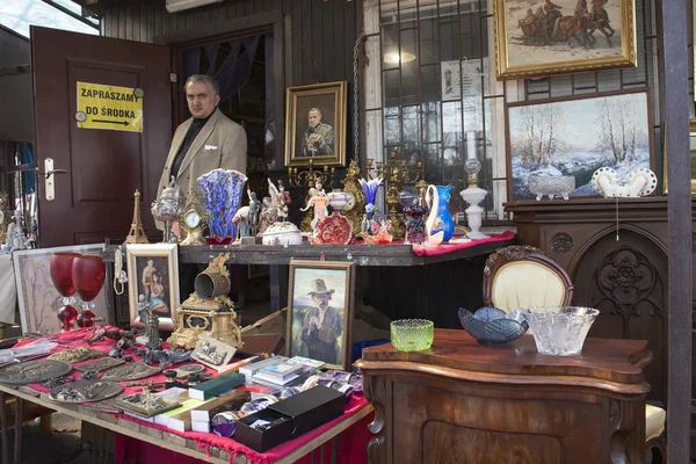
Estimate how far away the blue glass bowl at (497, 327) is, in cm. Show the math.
Edge pixels: (461, 325), (528, 325)
True size ≈ 17.4 cm
Size in the image = 528 - 461 = 67 px
Focal length ≈ 570 px
Depth = focal length * true size / size in the image = 570 * 17.4 / 67 = 148.0 cm
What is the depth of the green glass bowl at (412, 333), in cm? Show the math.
Edge pixels: (390, 335), (434, 335)
True size ≈ 11.2 cm
Size in the image = 434 - 390 = 44 px
Depth = focal length * true size / size in the image = 570 * 11.2 / 44 = 145.1 cm
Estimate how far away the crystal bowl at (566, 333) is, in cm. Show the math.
Edge pixels: (524, 313), (599, 313)
True size ≈ 18.0 cm
Size in the image = 599 - 524 = 75 px
Depth = focal length * true size / size in the image = 570 * 18.0 / 75 = 136.8 cm
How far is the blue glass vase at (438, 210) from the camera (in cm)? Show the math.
Edge pixels: (441, 185), (441, 242)
True size ≈ 25.6 cm
Size in the image = 242 - 185 = 57 px
Depth = focal length * true size / size in the image = 570 * 25.6 / 57 = 256.0 cm
